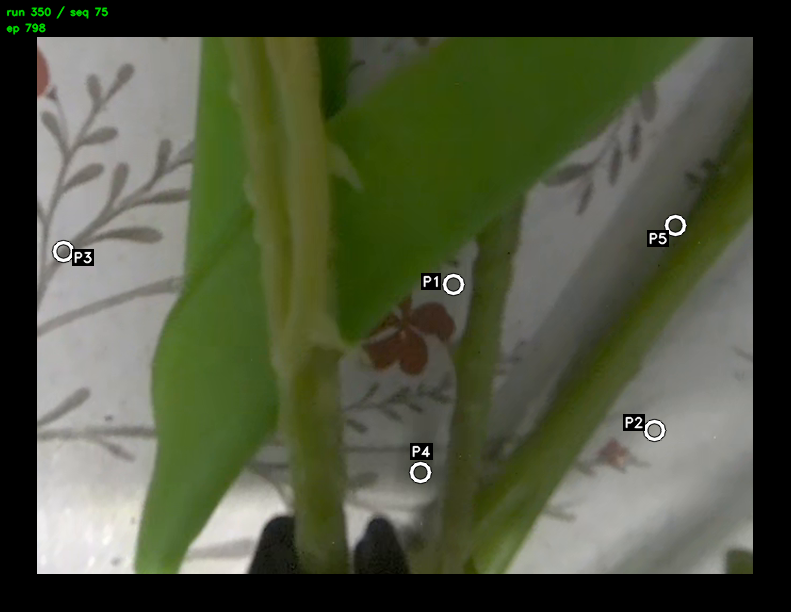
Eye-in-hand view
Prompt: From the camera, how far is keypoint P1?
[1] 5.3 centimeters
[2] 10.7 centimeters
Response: [2] 10.7 centimeters

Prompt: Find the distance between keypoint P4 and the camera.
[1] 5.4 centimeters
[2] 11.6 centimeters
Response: [2] 11.6 centimeters

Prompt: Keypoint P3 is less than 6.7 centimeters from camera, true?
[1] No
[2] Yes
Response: [1] No

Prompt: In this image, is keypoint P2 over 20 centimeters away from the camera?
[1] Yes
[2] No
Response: [2] No

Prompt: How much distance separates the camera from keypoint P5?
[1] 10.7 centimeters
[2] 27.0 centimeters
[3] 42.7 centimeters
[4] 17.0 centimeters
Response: [1] 10.7 centimeters

